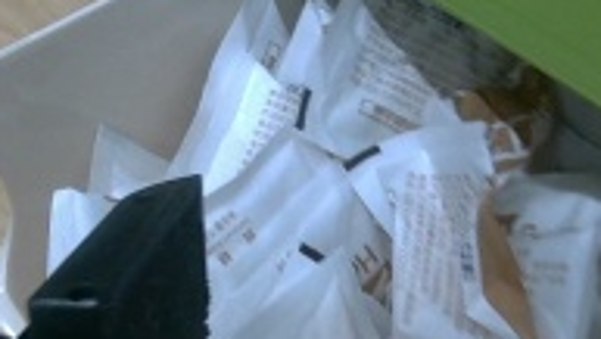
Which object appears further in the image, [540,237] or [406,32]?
[406,32]

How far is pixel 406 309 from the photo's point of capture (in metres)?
0.144

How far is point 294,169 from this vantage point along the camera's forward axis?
0.526 feet

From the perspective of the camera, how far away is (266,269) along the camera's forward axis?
153 mm

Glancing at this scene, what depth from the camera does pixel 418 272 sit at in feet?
0.479

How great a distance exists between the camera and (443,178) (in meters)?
0.151

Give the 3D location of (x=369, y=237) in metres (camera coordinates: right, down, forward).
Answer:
(0.017, 0.017, 0.166)

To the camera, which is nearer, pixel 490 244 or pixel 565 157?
pixel 490 244

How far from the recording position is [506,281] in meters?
0.138

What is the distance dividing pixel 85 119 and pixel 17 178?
0.070 feet

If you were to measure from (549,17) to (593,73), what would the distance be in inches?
0.82

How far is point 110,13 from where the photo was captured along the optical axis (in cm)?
16.1

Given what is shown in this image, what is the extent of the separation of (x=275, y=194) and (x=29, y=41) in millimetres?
63

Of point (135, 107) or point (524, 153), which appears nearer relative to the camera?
point (524, 153)

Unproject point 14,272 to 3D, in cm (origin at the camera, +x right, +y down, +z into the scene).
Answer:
(-7.3, 2.7, 17.8)

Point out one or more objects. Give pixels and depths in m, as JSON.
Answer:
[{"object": "packets", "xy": [340, 337], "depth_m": 0.152}]

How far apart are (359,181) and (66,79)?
0.073m

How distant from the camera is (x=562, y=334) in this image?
129mm
